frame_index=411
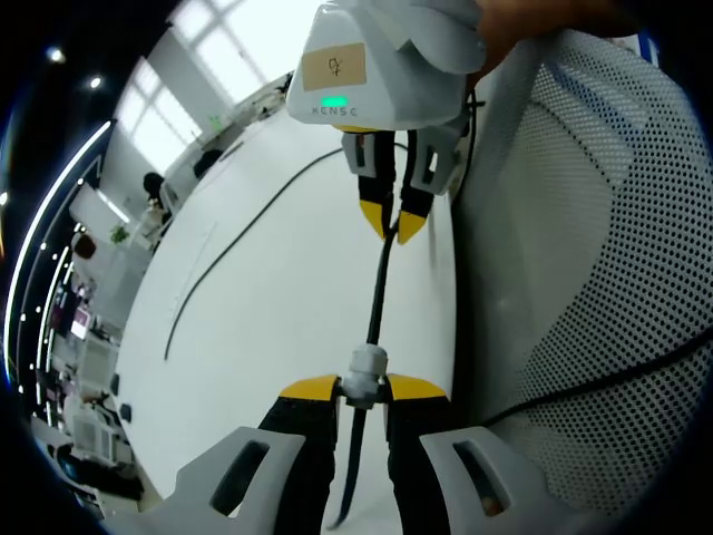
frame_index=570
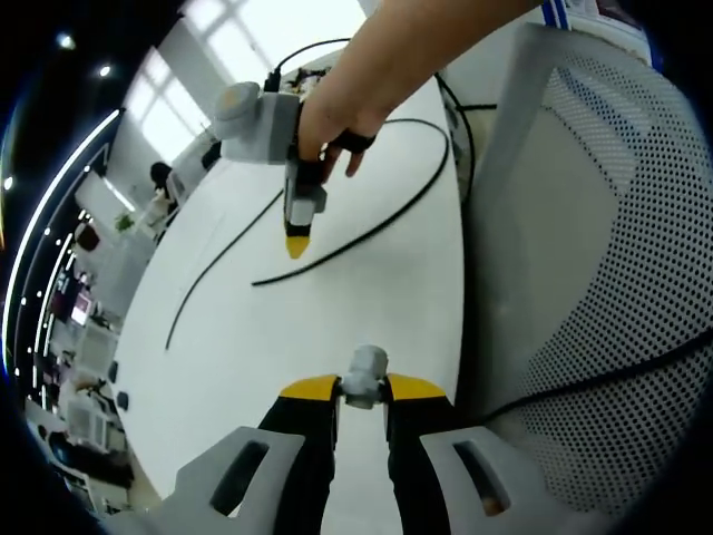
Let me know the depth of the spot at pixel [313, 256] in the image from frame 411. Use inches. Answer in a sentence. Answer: The camera sees the spot at pixel [313, 256] in the image from frame 411 at a depth of 12.8 inches.
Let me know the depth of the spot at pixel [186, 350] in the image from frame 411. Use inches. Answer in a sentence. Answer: The spot at pixel [186, 350] in the image from frame 411 lies at roughly 13.5 inches from the camera.
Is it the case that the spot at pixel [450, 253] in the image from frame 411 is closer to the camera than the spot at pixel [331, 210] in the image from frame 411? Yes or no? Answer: yes
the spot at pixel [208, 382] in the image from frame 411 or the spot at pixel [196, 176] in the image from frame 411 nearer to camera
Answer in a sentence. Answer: Between the spot at pixel [208, 382] in the image from frame 411 and the spot at pixel [196, 176] in the image from frame 411, the one more in the foreground is the spot at pixel [208, 382] in the image from frame 411.
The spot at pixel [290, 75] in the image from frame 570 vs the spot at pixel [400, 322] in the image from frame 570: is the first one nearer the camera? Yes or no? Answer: no
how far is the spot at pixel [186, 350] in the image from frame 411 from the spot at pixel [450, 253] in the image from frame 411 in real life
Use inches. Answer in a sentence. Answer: From the spot at pixel [450, 253] in the image from frame 411 to the spot at pixel [186, 350] in the image from frame 411 it is 18.6 inches.
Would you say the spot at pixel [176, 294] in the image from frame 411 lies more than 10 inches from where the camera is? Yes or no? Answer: yes
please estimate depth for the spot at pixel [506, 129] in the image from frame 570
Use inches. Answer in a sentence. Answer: The distance from the camera to the spot at pixel [506, 129] in the image from frame 570 is 6.3 inches.
